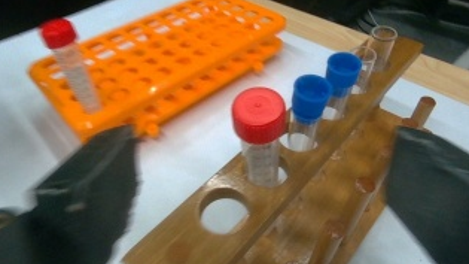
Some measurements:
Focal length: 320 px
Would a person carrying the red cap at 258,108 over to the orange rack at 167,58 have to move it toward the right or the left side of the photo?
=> left
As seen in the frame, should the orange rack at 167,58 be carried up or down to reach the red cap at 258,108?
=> down
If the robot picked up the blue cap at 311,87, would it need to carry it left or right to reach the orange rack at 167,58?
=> left
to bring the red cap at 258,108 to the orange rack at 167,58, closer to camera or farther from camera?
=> farther
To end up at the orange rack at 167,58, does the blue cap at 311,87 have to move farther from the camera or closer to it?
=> farther
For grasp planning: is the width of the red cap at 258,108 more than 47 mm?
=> no
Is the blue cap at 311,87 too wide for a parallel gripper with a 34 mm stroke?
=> no
